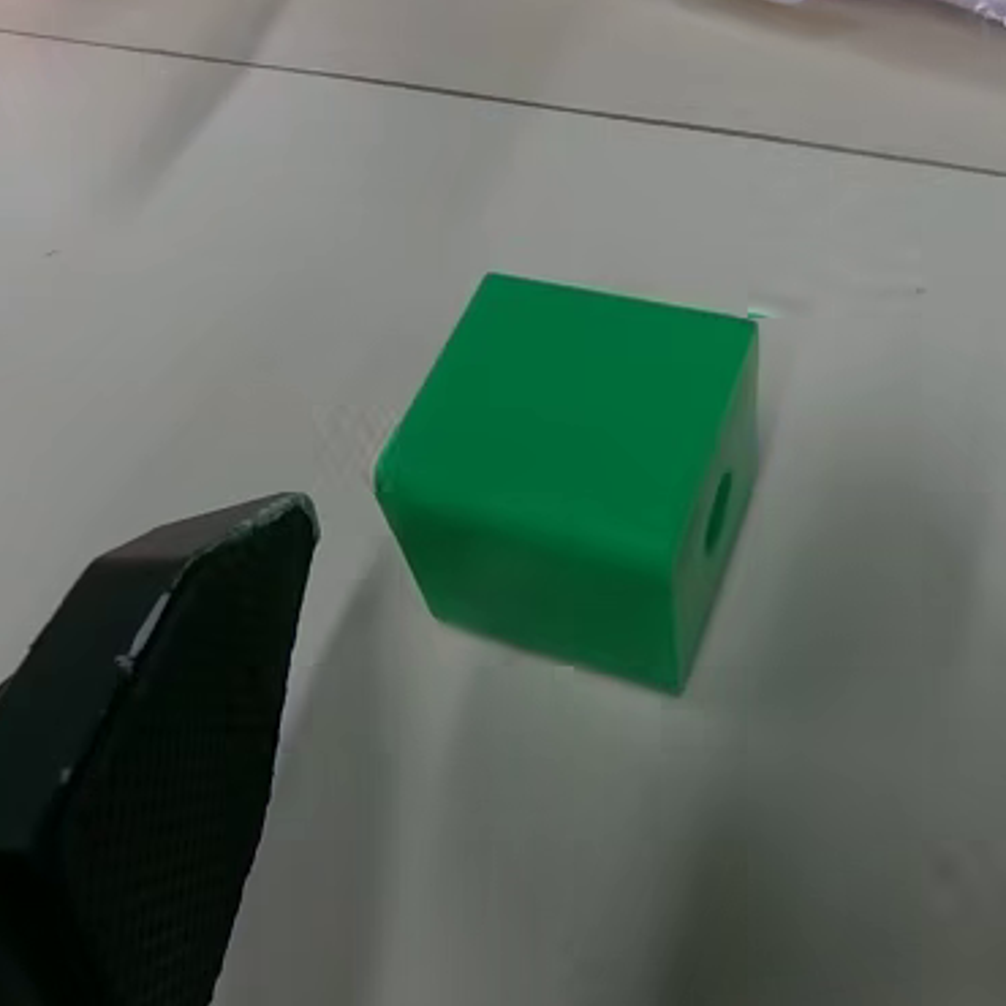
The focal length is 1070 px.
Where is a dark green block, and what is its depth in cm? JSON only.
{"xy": [575, 479], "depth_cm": 9.4}
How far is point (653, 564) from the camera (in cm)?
9.0
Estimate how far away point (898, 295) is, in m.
0.142
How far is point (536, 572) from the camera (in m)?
0.099
